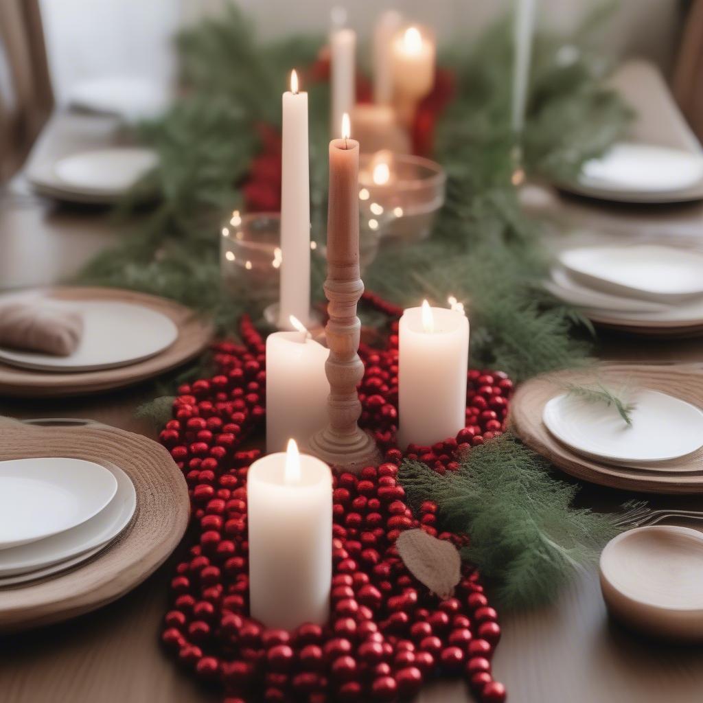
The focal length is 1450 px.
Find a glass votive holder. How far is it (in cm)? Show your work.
Position in the image: (252, 256)
Edge pixels: (250, 213), (253, 301)
Size in the image = √((253 - 250)² + (301 - 213)²) = 88 px
Actual size ≈ 11.1 cm
Distance = focal length × actual size / size in the image = 1450 × 11.1 / 88 = 182.9 cm
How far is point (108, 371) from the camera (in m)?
1.69
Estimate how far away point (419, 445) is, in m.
1.55
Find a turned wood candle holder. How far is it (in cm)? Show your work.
Position in the image: (342, 319)
Edge pixels: (342, 139), (345, 468)
Size in the image = √((345 - 342)² + (468 - 139)²) = 329 px
Actual size ≈ 33.1 cm
Distance = focal length × actual size / size in the image = 1450 × 33.1 / 329 = 145.9 cm
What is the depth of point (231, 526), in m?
1.39
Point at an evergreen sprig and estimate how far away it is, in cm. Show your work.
Position in the image: (513, 518)
Edge pixels: (406, 461), (583, 566)
Size in the image = √((583 - 406)² + (566 - 461)²) = 206 px
Actual size ≈ 20.1 cm
Distance = focal length × actual size / size in the image = 1450 × 20.1 / 206 = 141.5 cm
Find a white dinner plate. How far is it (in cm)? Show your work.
Position in the image: (594, 296)
Edge pixels: (546, 283), (665, 311)
Size in the image = √((665 - 546)² + (311 - 283)²) = 122 px
Actual size ≈ 15.7 cm
Distance = focal length × actual size / size in the image = 1450 × 15.7 / 122 = 186.6 cm
